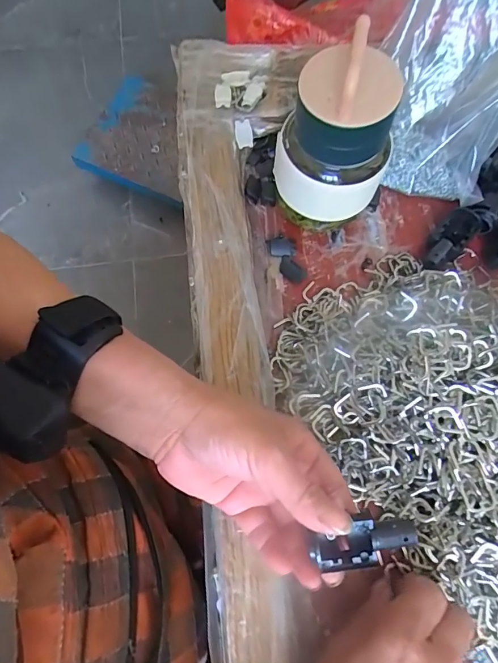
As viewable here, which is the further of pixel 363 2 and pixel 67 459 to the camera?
pixel 363 2

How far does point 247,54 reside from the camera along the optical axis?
38.0 cm

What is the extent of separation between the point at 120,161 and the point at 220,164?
0.93m

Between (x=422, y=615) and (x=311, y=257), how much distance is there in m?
0.24

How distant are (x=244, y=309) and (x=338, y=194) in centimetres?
10.2

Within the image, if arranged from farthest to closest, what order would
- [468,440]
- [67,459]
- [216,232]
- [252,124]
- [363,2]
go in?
1. [363,2]
2. [252,124]
3. [216,232]
4. [67,459]
5. [468,440]

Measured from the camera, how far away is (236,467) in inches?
8.16

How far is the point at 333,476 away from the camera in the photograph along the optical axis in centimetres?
23.5

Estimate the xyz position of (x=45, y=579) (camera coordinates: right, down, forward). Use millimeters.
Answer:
(-102, 124, 211)

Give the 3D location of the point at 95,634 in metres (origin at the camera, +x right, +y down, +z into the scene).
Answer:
(-0.088, 0.173, 0.240)

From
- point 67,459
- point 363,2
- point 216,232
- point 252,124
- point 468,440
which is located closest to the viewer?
point 468,440

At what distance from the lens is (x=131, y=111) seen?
1228 millimetres

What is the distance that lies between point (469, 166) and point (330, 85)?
148 millimetres

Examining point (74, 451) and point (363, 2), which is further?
point (363, 2)

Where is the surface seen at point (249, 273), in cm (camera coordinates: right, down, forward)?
(0.1, -4.3, 30.8)

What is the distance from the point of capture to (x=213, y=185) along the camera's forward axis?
13.09 inches

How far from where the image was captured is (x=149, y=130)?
3.934ft

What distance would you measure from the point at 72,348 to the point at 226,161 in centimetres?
20.4

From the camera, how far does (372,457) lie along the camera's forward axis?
0.885 ft

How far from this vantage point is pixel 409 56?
0.29 meters

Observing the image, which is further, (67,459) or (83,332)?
(67,459)

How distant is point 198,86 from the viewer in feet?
1.23

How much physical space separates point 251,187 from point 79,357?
0.676 ft
